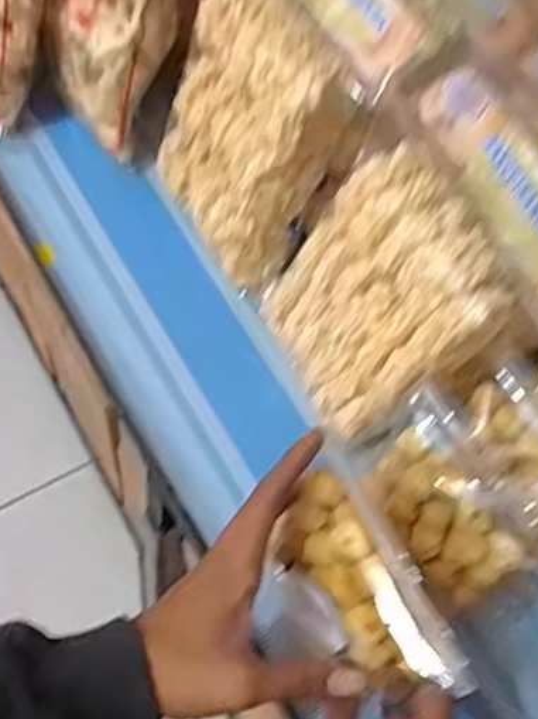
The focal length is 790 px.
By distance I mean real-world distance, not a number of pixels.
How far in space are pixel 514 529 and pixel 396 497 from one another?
8.0 cm

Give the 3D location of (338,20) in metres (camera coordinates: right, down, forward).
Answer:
(0.046, -0.227, 0.541)

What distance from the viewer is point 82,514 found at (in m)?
1.383

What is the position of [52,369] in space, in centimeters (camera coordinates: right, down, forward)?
(-39.7, 1.9, 143.4)

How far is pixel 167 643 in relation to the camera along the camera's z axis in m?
0.379

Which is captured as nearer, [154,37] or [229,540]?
[229,540]

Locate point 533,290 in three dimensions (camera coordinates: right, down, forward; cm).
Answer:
(15.4, -4.0, 47.1)

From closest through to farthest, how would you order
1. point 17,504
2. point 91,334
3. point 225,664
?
point 225,664 < point 91,334 < point 17,504

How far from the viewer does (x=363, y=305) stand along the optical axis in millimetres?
556

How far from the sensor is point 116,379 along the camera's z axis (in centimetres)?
71.8

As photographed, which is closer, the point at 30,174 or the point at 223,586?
the point at 223,586

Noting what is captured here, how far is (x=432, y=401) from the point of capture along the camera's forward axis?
20.26 inches

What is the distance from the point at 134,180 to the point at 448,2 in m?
0.336

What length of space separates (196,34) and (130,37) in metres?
0.069

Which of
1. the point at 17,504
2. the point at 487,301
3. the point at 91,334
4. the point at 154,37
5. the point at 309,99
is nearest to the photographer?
the point at 487,301

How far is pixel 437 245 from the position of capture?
0.497 m

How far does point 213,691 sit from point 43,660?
0.082m

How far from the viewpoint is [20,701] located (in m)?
0.345

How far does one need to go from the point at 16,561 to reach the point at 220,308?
84.1 centimetres

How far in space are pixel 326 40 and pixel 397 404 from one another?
254 millimetres

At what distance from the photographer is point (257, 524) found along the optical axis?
0.404 m

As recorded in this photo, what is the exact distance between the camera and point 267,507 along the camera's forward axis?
40.6cm
